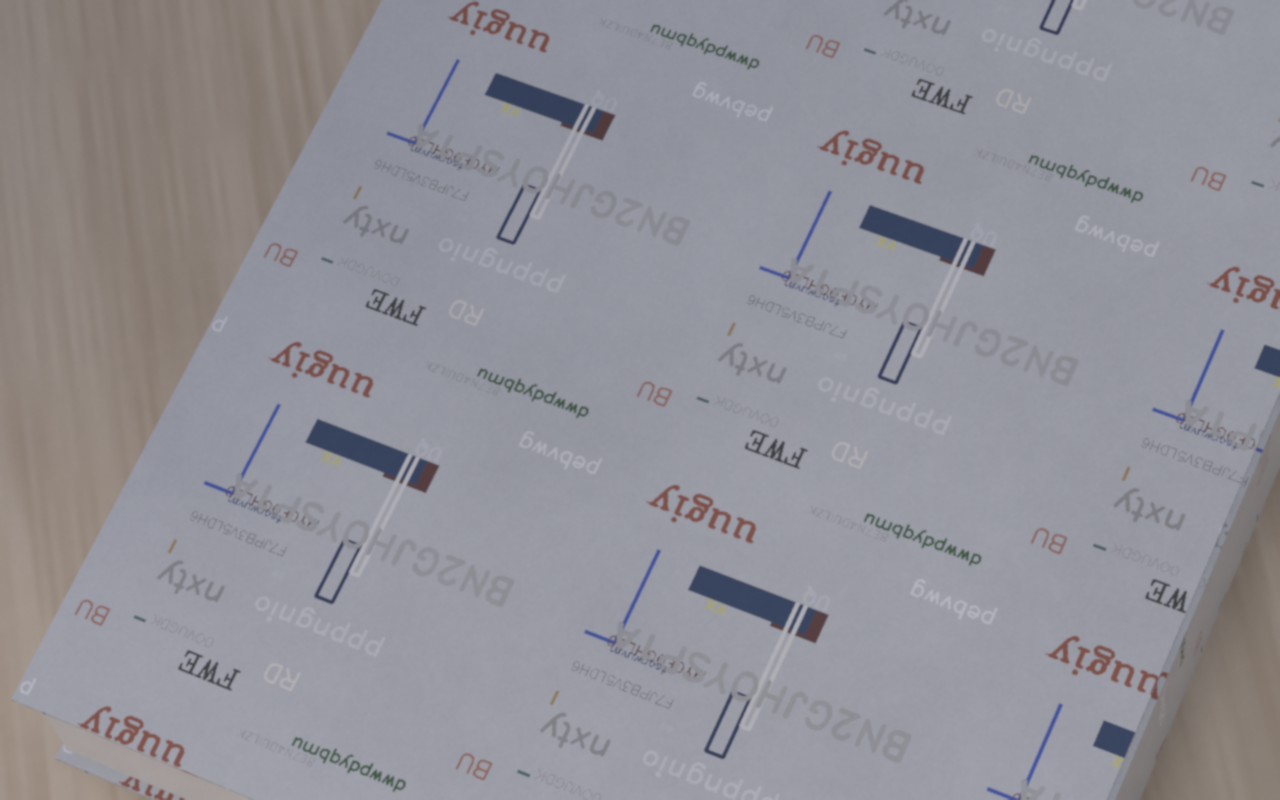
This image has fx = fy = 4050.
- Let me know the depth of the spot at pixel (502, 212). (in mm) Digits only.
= 659
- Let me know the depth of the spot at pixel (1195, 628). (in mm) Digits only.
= 627
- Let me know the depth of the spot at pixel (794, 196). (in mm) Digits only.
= 654
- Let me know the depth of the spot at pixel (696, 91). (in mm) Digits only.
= 664
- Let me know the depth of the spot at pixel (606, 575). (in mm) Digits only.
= 631
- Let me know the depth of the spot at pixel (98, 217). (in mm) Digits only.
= 700
